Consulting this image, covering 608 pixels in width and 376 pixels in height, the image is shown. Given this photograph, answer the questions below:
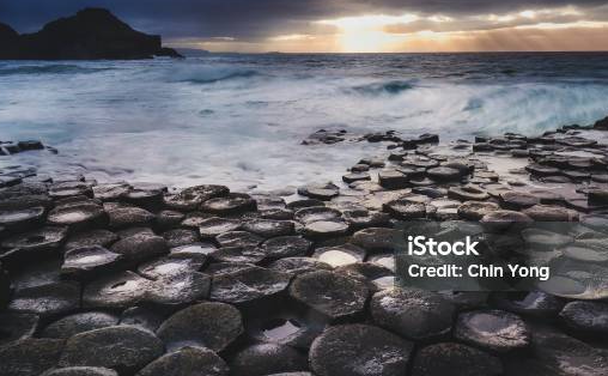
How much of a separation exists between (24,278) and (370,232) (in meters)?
2.71

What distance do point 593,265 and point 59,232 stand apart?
4.32 m

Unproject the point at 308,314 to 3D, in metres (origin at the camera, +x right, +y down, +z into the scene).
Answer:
(0.03, 0.80, 2.81)

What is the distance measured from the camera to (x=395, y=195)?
5.18 m

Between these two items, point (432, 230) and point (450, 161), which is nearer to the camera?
point (432, 230)

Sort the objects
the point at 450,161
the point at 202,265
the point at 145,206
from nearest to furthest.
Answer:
1. the point at 202,265
2. the point at 145,206
3. the point at 450,161

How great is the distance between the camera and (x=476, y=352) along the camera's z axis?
7.68 ft

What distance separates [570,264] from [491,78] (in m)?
23.9

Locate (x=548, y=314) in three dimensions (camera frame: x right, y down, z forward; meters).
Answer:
(1.53, 0.79, 2.69)

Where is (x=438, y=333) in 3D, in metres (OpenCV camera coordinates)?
(0.77, 0.83, 2.49)

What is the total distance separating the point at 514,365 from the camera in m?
2.30

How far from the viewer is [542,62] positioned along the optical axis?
4422 cm

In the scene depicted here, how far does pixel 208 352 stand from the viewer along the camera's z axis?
2.32 metres

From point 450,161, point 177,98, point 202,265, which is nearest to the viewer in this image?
point 202,265

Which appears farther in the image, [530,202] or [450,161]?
[450,161]

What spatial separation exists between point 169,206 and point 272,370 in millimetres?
2907

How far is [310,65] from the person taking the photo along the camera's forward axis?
46.6m

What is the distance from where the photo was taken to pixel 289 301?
2.94m

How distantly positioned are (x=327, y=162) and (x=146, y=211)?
3.62 m

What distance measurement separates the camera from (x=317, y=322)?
2728 mm

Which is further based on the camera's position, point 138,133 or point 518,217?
point 138,133

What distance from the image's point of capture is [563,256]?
3.38 m

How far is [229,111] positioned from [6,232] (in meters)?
10.9
